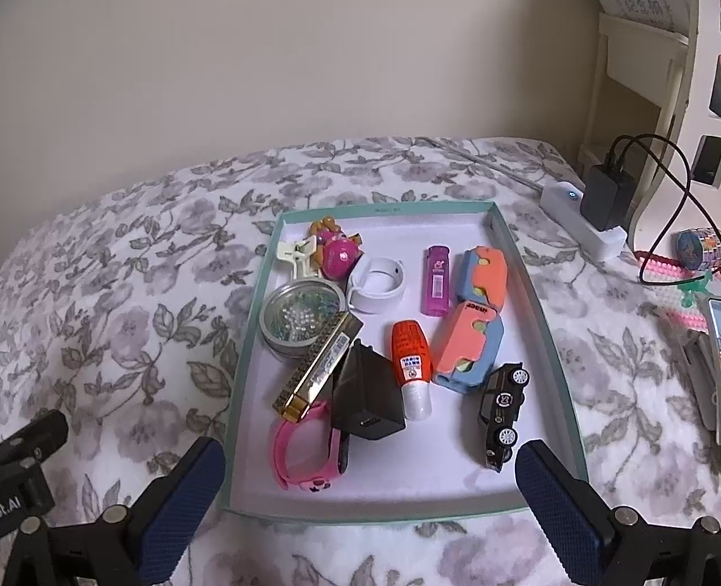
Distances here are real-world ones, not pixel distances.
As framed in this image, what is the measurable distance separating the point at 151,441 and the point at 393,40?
610mm

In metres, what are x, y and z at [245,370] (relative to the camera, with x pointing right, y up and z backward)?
(-0.087, -0.057, -0.250)

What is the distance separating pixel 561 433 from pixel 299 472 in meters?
0.18

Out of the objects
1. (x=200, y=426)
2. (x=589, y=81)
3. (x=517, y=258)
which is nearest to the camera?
(x=200, y=426)

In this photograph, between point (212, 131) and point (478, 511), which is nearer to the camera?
point (478, 511)

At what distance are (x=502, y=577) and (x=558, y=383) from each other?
13.8cm

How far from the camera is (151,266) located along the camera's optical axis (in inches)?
15.50

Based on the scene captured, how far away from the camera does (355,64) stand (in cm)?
48.3

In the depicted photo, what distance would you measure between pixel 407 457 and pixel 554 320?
178 mm

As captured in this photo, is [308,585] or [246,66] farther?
[246,66]

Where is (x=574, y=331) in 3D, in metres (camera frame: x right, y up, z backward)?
(0.188, -0.029, -0.267)

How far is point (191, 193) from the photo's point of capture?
1.666ft

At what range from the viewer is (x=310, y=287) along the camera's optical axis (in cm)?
28.4

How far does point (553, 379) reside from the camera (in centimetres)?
22.3

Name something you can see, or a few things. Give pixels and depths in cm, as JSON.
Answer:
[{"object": "shallow teal-rimmed tray", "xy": [551, 357], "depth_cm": 22.9}, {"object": "black toy car", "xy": [500, 413], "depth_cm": 19.6}]

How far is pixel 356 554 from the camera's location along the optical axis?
172mm

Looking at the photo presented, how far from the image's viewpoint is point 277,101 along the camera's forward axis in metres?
0.53

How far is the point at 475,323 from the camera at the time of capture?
25.6cm
